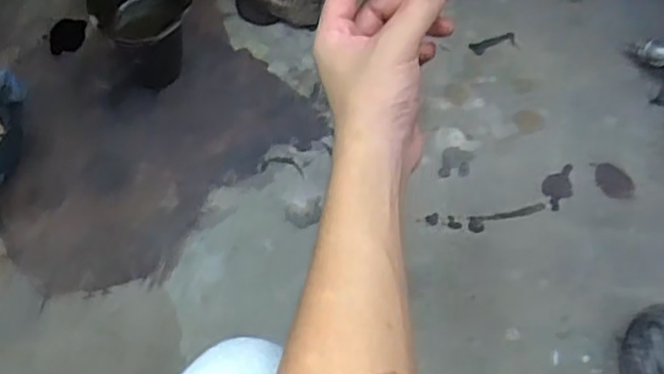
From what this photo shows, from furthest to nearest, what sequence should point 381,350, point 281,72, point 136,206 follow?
point 281,72, point 136,206, point 381,350

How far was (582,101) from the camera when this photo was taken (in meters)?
0.885

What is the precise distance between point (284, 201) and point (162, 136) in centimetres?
16.9

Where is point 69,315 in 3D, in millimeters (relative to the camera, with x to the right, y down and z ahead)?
(-289, 142, 725)

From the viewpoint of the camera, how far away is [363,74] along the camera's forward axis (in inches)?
17.24

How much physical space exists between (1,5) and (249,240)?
455mm

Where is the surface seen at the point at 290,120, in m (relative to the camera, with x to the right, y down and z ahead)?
(-0.053, -0.082, 0.854)

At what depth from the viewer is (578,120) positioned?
2.867 feet

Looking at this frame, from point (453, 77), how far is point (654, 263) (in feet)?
0.980

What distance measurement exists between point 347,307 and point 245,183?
0.459 m

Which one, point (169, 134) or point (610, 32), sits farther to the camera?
point (610, 32)

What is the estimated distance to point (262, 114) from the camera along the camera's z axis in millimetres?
855

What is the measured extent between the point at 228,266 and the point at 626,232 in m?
0.438

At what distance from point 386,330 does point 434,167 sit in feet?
1.559

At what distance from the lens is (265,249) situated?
2.536 feet

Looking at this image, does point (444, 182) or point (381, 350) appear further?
point (444, 182)

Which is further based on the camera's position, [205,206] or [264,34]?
[264,34]

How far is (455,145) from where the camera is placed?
2.768 feet

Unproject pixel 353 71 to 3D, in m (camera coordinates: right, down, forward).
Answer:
(0.012, -0.073, 0.444)

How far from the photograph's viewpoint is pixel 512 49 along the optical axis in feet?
2.981

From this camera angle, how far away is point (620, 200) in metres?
0.837

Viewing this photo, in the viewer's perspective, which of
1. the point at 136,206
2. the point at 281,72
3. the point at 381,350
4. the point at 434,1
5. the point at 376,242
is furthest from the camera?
the point at 281,72

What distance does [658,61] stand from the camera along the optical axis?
873 millimetres
